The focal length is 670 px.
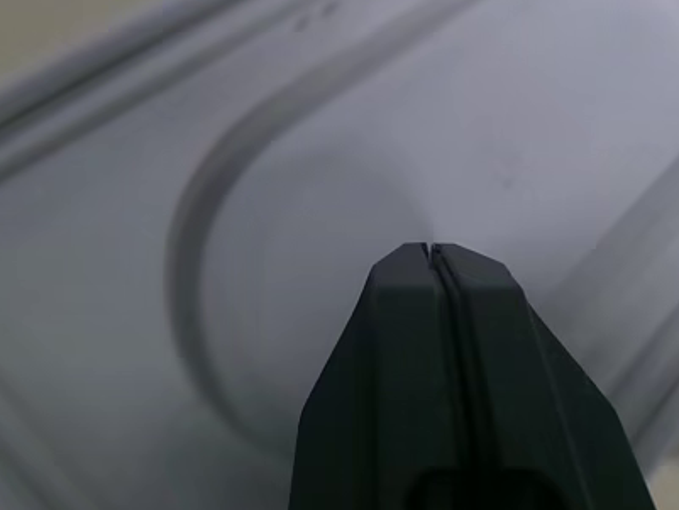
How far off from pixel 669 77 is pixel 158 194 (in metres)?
0.102

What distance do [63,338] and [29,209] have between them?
0.017 metres

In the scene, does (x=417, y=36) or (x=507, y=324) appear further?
(x=417, y=36)

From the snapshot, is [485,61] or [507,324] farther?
[485,61]

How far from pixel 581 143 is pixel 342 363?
7.2 cm

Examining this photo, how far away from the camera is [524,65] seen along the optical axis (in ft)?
0.387

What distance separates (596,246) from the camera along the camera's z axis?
0.372ft

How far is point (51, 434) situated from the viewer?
0.082m

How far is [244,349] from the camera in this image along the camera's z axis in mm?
94

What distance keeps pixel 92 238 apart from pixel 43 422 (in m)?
0.024

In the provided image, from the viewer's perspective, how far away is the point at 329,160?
0.104 m

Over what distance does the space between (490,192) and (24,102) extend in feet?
0.233

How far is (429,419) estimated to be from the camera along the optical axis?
61mm

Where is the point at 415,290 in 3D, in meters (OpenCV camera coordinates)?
(0.009, 0.004, 0.074)

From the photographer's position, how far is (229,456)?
89 mm

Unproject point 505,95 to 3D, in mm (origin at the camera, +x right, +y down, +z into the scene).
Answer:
(29, -28, 115)

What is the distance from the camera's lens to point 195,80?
0.321ft

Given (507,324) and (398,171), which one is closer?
(507,324)

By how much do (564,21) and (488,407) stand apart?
9.0cm

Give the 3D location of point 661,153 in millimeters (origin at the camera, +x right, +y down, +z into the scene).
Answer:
(61, -19, 123)

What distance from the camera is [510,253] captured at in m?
0.110
